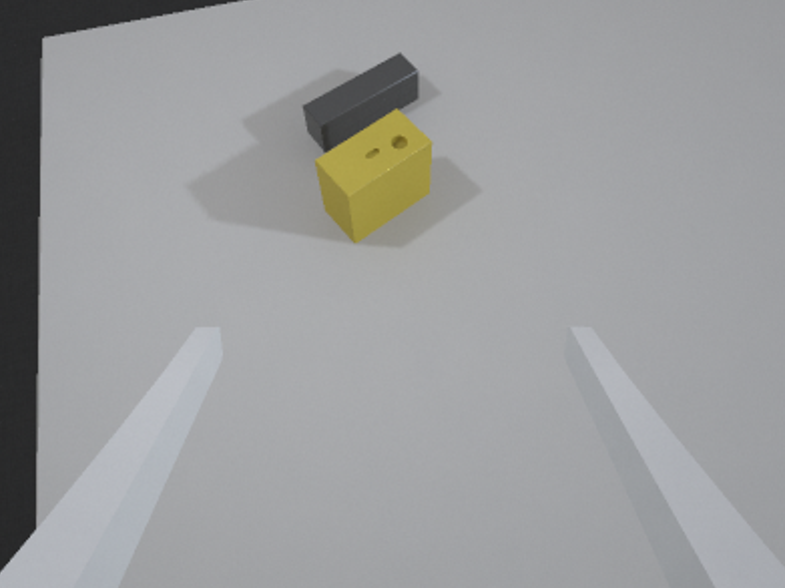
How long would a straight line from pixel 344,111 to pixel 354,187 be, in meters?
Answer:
0.09 m
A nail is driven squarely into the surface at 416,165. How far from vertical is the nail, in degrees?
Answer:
89 degrees
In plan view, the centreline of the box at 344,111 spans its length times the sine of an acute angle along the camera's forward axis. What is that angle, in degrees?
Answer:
36 degrees
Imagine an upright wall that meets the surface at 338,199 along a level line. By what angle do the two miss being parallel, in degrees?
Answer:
1 degree
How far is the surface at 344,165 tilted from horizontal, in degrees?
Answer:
0 degrees
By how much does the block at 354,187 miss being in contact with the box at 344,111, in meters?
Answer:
0.04 m
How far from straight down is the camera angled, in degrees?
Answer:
26 degrees
